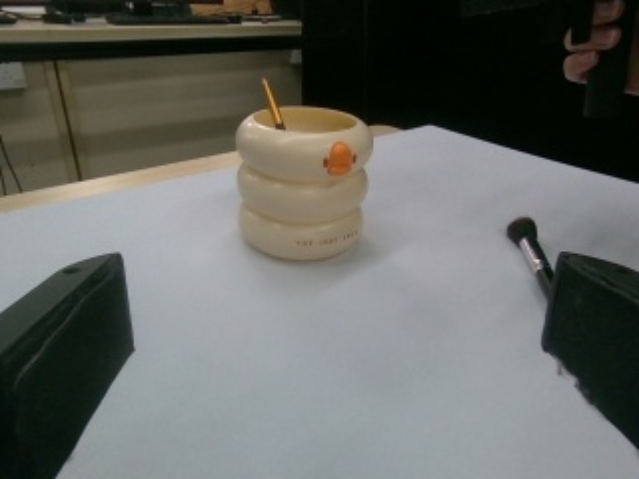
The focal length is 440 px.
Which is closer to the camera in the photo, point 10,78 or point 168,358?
point 168,358

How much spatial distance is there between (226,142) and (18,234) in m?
1.51

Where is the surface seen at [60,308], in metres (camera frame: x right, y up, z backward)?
(-0.043, -0.011, -0.069)

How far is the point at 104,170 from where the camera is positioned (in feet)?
4.90

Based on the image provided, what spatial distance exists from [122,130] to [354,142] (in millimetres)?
1423

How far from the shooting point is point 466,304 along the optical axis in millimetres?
300

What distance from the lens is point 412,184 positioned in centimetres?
48.7

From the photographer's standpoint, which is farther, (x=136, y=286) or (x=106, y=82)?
(x=106, y=82)

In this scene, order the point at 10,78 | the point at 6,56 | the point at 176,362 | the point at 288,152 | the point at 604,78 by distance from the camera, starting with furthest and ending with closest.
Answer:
the point at 10,78
the point at 6,56
the point at 604,78
the point at 288,152
the point at 176,362

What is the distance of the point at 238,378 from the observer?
0.23m

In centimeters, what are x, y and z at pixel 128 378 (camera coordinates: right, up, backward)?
(-10.1, -7.3, -22.1)

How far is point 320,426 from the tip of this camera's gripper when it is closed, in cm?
12.4

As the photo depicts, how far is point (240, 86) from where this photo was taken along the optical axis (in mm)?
1727

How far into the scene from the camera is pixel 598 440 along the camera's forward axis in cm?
21.4

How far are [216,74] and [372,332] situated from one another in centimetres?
159.5

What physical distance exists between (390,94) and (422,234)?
3.937 ft

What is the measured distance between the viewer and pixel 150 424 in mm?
200

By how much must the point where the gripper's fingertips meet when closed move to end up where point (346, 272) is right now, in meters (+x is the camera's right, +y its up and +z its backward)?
(0.017, -0.017, -0.211)

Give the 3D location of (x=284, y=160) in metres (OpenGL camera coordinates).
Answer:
(-0.024, 0.053, -0.289)

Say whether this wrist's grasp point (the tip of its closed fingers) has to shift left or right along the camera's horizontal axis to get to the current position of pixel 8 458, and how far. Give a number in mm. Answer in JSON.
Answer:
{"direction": "left", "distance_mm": 45}

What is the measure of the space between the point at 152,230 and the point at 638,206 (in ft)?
1.58

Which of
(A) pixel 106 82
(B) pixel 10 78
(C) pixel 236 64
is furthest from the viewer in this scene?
(C) pixel 236 64

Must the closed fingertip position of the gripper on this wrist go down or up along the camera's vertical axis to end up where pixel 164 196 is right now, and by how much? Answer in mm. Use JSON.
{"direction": "up", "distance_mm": 50}

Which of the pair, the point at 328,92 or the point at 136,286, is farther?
the point at 328,92

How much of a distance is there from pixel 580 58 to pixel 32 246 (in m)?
0.43

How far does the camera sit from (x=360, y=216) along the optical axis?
1.132 ft

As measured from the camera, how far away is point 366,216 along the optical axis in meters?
0.41
